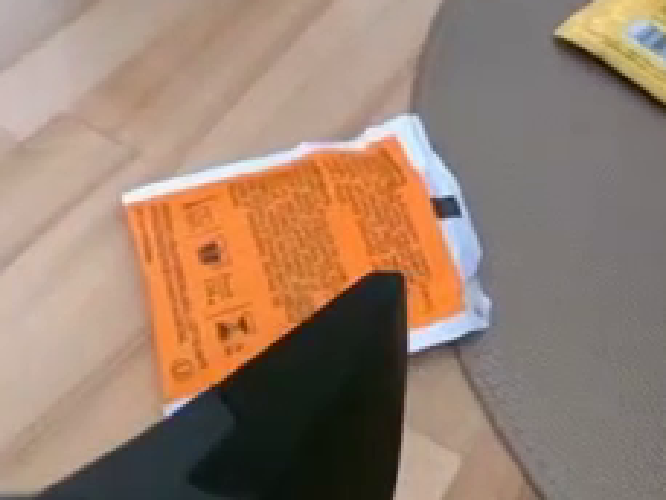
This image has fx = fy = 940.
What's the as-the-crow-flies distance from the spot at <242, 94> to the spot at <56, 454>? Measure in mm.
110 mm.
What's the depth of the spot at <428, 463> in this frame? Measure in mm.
205 mm.
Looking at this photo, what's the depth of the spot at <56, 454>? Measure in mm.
206 mm.
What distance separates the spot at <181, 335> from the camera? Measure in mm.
216 mm.
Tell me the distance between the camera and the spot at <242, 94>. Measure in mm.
269 mm.
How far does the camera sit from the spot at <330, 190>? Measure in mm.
235 mm.
